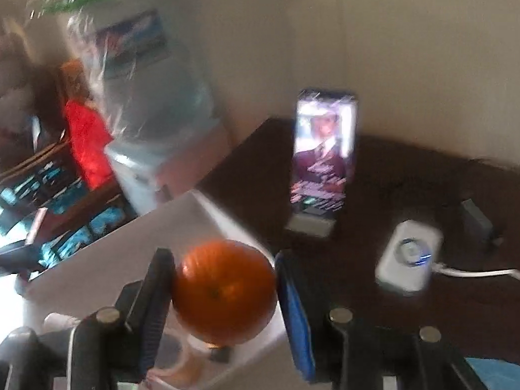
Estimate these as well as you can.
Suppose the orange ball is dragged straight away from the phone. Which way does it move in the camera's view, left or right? left
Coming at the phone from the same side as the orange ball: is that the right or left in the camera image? left
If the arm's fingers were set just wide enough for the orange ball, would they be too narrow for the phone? yes
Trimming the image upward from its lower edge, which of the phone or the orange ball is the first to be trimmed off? the orange ball
